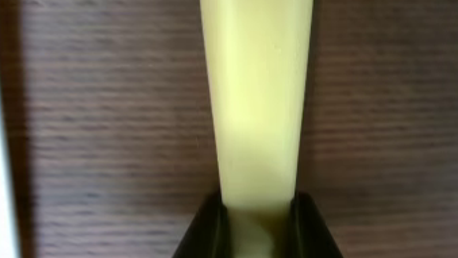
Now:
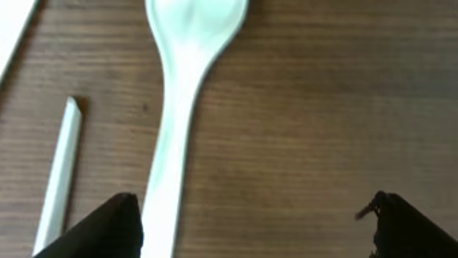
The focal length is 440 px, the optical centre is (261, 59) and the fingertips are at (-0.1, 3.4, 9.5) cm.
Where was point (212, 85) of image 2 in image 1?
out of view
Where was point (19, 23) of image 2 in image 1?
out of view
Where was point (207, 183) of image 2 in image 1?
[61, 124]
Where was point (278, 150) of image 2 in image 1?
[163, 71]
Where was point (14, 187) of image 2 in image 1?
out of view
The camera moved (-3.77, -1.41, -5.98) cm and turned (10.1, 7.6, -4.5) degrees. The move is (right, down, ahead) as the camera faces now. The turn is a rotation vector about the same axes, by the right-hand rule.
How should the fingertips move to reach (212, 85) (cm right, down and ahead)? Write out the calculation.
Match in image 1: out of view, so can't triangulate
Estimated depth ≈ 13.9 cm
Right of the camera = (x − centre x) × depth / focal length = (212 − 261) × 13.9 / 440 = -1.5 cm
Down from the camera = (y − centre y) × depth / focal length = (85 − 59) × 13.9 / 440 = 0.8 cm
Offset = (right, down, depth) − fingertips = (-1.5, 0.8, 13.9) − (-0.1, 3.4, 9.5) = (-1.4, -2.6, 4.4) cm
Is that point where the fingertips would close? no
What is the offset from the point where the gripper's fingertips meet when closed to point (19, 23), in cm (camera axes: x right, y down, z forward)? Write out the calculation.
Match in image 1: out of view, so can't triangulate
Estimated depth ≈ 12.6 cm
Right of the camera = (x − centre x) × depth / focal length = (19 − 261) × 12.6 / 440 = -6.9 cm
Down from the camera = (y − centre y) × depth / focal length = (23 − 59) × 12.6 / 440 = -1.0 cm
Offset = (right, down, depth) − fingertips = (-6.9, -1.0, 12.6) − (-0.1, 3.4, 9.5) = (-6.8, -4.4, 3.1) cm
Is that point where the fingertips would close? no
